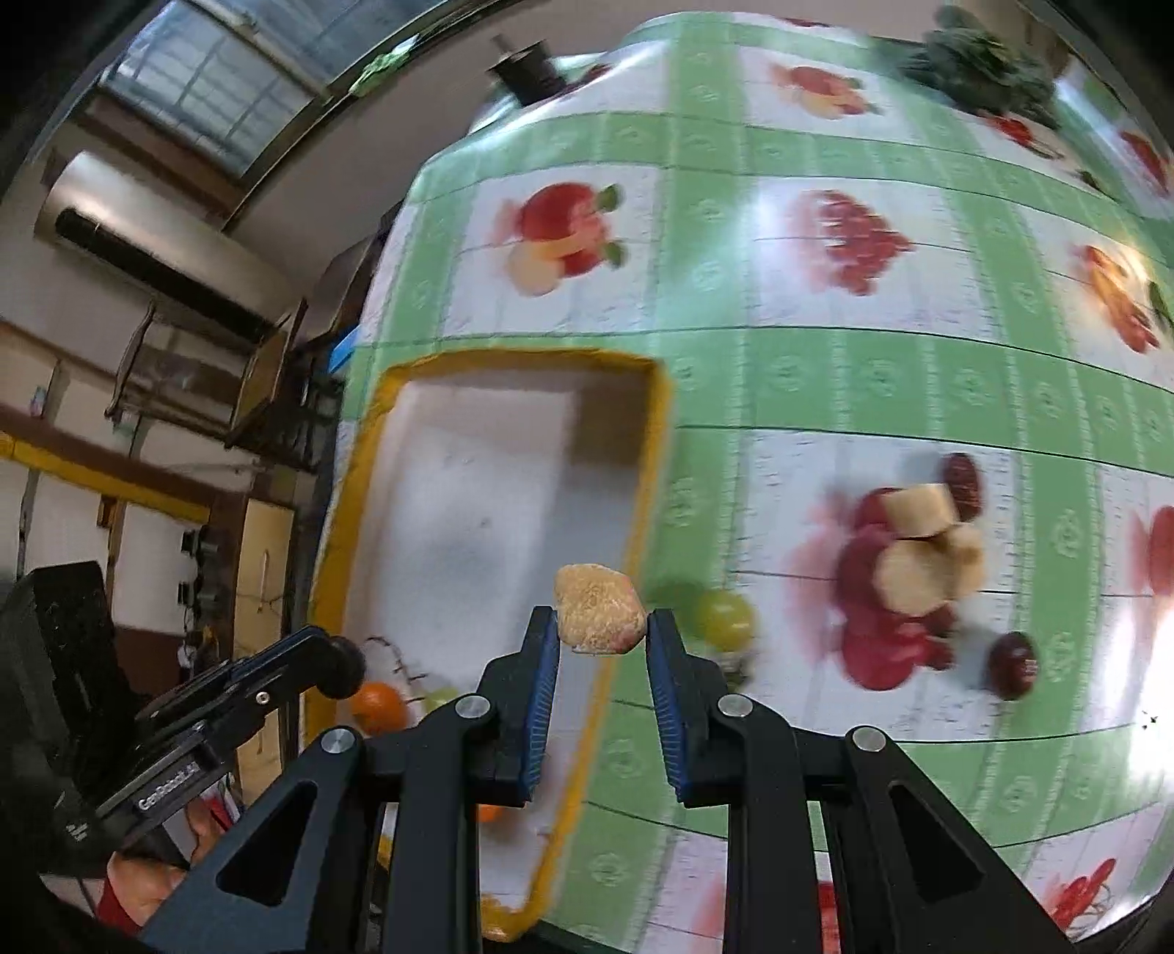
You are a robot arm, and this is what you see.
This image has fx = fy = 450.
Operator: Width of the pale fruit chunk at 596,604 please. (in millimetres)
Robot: Around 23 millimetres
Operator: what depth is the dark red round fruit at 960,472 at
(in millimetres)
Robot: Around 146 millimetres
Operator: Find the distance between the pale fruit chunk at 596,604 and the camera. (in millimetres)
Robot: Around 117 millimetres
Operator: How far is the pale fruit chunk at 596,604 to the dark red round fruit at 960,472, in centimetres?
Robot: Around 16.1 centimetres
